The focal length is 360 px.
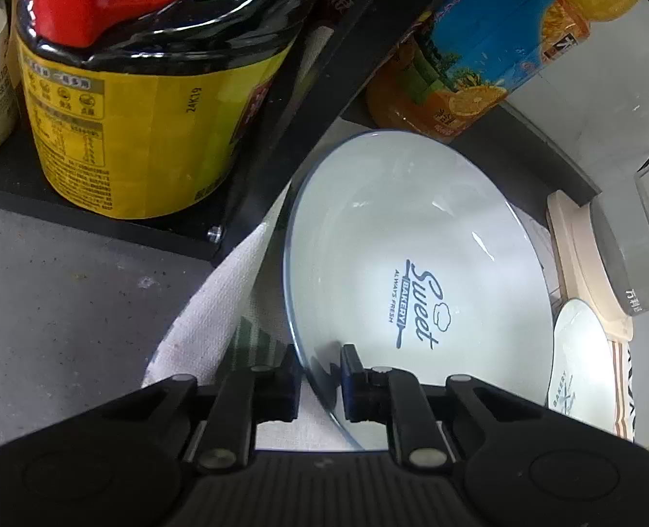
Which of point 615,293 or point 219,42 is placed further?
point 615,293

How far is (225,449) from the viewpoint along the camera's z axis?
0.200 ft

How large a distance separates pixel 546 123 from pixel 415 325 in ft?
0.975

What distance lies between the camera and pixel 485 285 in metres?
0.230

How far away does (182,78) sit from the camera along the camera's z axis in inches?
2.94

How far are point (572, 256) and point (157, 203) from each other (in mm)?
370

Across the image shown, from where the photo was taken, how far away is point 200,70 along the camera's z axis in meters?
0.075

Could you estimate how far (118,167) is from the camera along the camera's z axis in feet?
0.315

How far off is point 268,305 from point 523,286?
6.90 inches

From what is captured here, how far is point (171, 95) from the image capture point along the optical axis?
0.078 metres

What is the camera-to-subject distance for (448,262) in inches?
8.91

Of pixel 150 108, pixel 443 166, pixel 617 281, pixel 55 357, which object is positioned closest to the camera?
pixel 150 108

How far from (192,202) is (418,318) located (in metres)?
0.140

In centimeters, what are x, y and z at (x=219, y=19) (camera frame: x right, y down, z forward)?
(-2.5, -5.8, 6.8)

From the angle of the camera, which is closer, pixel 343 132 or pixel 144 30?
pixel 144 30

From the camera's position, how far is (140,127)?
8.3 centimetres

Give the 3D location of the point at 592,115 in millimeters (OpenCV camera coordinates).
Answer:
(300, -166, 294)

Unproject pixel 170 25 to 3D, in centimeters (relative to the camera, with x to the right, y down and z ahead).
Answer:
(-3.6, -5.5, 6.4)

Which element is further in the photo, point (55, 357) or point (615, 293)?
point (615, 293)

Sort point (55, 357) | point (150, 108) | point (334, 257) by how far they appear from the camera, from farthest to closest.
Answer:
point (334, 257)
point (55, 357)
point (150, 108)

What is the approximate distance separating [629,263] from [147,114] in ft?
1.287

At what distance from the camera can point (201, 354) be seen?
0.122 m

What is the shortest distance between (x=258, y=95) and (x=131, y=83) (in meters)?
0.044
